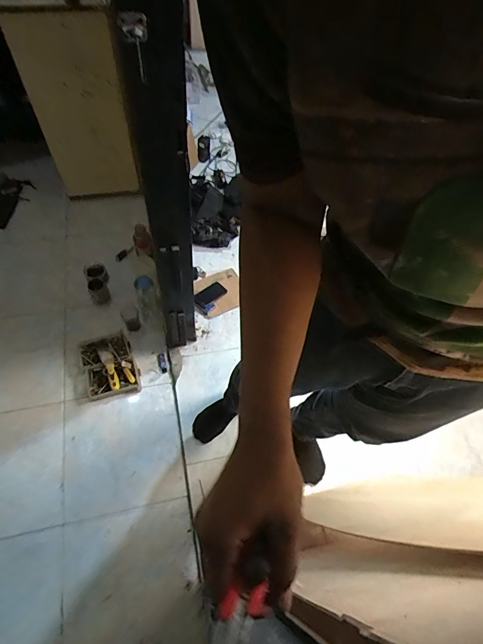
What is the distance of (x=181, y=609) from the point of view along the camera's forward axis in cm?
107.9

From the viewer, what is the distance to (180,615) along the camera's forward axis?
42.25 inches

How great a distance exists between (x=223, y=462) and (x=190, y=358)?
0.401 meters

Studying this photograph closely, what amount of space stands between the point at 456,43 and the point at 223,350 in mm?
1308

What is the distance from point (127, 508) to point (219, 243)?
1.121 m

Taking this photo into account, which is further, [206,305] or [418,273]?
[206,305]

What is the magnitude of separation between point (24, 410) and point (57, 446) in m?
0.204

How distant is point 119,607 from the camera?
3.485ft

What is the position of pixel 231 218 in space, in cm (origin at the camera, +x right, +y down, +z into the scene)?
(-4.4, -47.2, 172.1)

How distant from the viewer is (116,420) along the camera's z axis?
1.318m

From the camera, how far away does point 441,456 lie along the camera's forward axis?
4.524 feet

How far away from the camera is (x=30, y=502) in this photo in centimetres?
119.1

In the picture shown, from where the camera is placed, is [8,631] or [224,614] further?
[8,631]

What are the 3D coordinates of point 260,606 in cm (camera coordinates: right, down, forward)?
(1.4, 20.5, 27.2)

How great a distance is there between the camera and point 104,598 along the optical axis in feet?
3.504

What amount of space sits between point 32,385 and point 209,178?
1.279 metres

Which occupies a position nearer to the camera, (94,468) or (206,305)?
(94,468)

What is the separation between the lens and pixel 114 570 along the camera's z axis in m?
1.105

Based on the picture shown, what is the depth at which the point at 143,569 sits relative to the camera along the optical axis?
43.93 inches

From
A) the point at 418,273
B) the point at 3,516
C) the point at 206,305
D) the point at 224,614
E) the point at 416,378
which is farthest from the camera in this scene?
the point at 206,305

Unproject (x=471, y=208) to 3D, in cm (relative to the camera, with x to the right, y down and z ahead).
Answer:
(15.6, -7.7, 25.5)

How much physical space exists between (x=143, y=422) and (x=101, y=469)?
0.196 m

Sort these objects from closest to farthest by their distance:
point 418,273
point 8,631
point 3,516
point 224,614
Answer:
1. point 224,614
2. point 418,273
3. point 8,631
4. point 3,516
